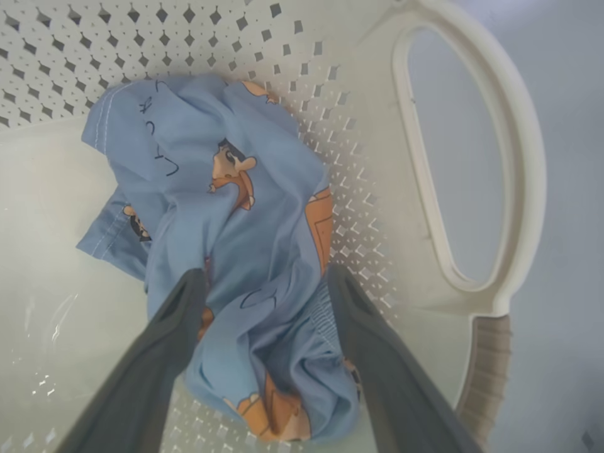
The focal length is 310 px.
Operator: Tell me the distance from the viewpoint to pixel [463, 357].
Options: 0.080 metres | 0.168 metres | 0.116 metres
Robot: 0.116 metres
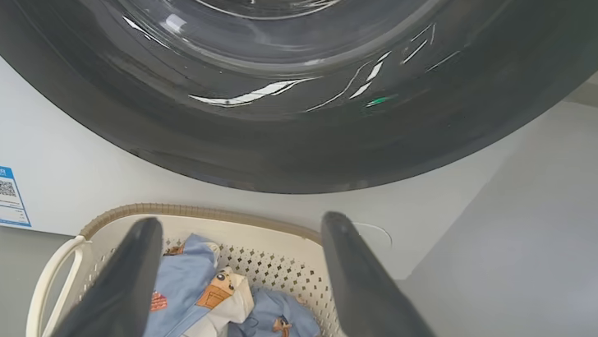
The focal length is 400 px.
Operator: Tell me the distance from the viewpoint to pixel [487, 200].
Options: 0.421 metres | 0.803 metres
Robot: 0.803 metres
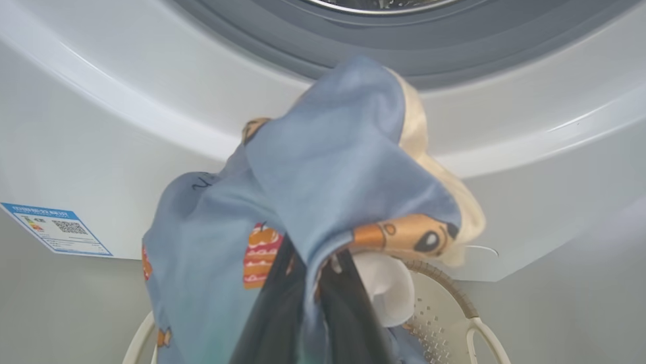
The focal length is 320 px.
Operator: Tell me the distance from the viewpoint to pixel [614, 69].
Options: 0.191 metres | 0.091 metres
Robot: 0.191 metres
